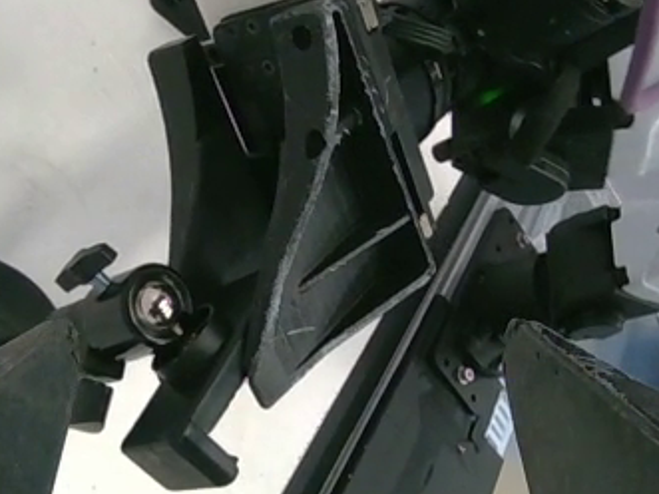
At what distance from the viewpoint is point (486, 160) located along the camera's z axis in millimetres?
353

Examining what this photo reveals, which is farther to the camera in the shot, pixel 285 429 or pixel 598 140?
pixel 285 429

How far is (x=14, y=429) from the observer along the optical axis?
116 millimetres

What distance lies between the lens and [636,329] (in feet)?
2.860

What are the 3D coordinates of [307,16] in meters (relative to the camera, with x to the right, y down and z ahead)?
(-0.007, -0.071, 0.240)

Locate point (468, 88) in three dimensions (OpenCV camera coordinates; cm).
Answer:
(6.0, -6.8, 33.8)

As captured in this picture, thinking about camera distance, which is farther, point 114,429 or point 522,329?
point 114,429

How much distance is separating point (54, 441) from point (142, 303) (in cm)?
9.9

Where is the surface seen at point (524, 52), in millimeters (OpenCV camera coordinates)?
(75, -75, 305)

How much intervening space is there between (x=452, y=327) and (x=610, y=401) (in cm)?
52.6

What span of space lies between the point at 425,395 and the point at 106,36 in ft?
1.098

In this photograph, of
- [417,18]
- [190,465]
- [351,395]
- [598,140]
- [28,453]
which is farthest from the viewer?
[351,395]

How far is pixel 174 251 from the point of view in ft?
0.889

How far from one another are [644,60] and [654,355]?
25.71 inches

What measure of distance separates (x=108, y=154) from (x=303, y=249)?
0.237 m

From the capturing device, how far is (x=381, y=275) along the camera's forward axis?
27.0 centimetres

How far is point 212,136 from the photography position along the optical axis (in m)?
0.282

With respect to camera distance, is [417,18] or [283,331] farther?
[417,18]

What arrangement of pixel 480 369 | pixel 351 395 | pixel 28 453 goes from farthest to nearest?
1. pixel 480 369
2. pixel 351 395
3. pixel 28 453

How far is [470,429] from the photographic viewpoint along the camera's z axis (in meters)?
0.611

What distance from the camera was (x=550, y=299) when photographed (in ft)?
1.945

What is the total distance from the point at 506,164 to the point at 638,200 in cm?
23.7

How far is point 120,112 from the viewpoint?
45.5 cm
